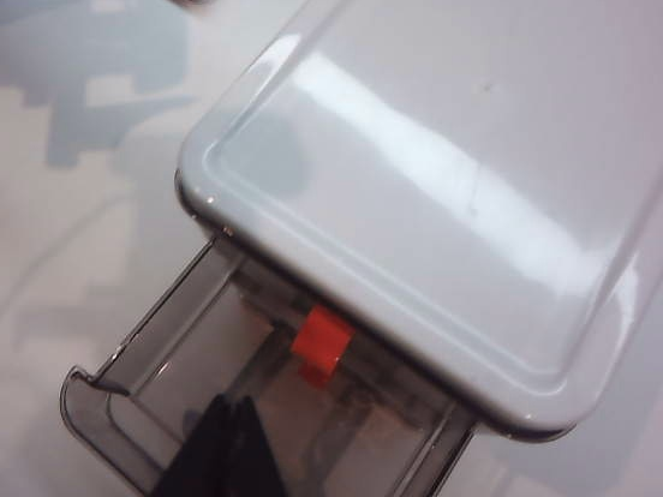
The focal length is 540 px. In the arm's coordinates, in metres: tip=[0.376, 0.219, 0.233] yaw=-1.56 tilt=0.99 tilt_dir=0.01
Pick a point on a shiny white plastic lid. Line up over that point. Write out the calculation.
Shiny white plastic lid: at (440, 149)
Spot straight below the gripper: (248, 434)
Offset right in the picture ~ 0.056 m
Offset up in the picture ~ 0.083 m
Picture right, in the arm's axes = (cos(yaw), sin(yaw)) = (cos(-1.56), sin(-1.56)) = (0.011, -1.000)
Picture up, in the arm's axes = (-sin(yaw), cos(yaw)) = (1.000, 0.011)
Move = offset right * picture right + offset up * picture up = 0.056 * (0.011, -1.000) + 0.083 * (1.000, 0.011) = (0.084, -0.055) m
Target = tip + move = (0.376, 0.219) + (0.084, -0.055) = (0.460, 0.164) m
Distance to move = sqrt(0.084**2 + (-0.055)**2) = 0.100 m
Lined up before the move (within 0.02 m)? 0.100 >= 0.02, so no
